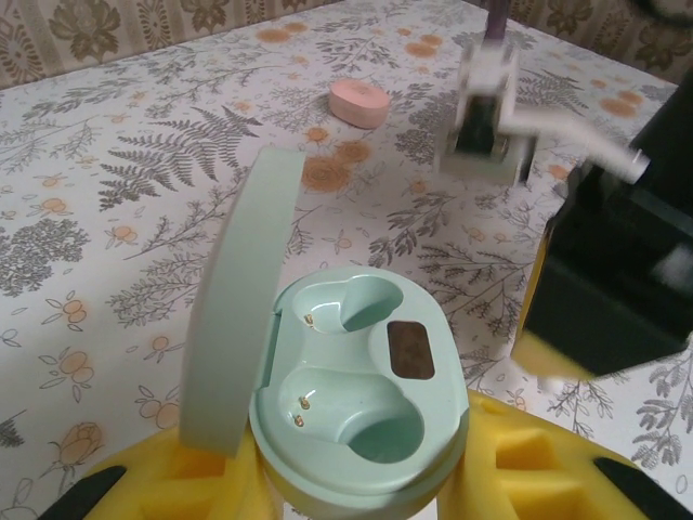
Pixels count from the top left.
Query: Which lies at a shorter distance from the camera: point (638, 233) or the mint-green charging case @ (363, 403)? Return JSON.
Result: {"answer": "mint-green charging case @ (363, 403)"}
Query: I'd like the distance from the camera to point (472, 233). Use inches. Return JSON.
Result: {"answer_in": 12.4}
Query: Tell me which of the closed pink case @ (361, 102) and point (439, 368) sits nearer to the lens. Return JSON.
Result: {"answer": "point (439, 368)"}
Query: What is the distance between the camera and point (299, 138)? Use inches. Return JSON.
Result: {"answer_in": 14.7}
